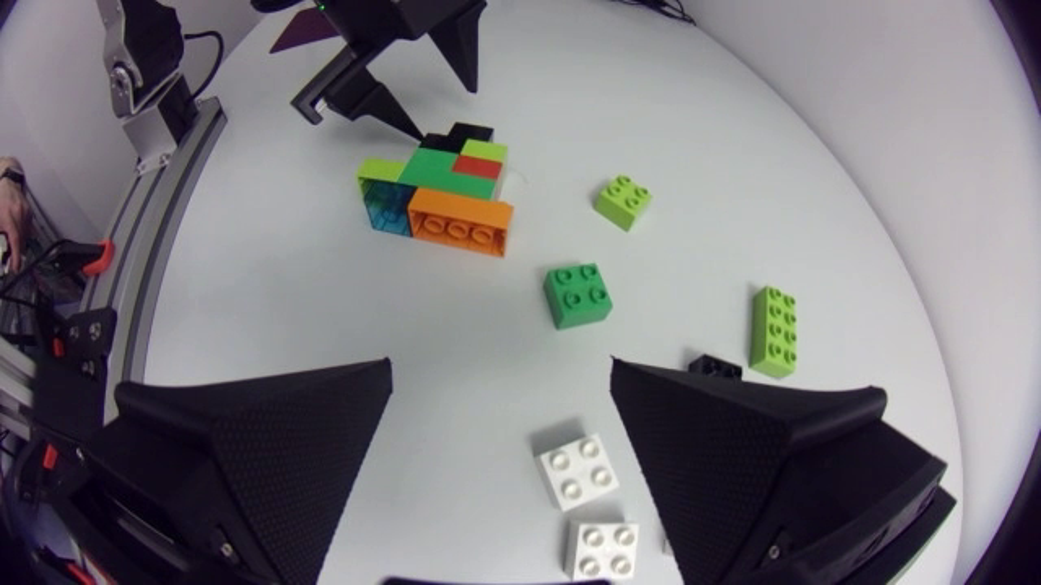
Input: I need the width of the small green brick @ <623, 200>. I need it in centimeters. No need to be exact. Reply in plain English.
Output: roughly 3 cm
